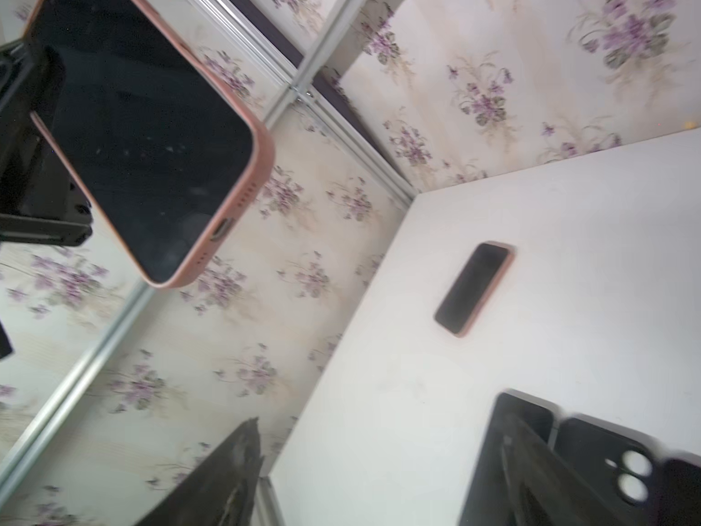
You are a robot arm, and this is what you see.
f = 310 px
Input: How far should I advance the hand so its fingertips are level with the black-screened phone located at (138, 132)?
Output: Around 7.0 cm to go.
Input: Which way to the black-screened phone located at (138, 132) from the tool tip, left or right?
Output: Left for the black-screened phone located at (138, 132).
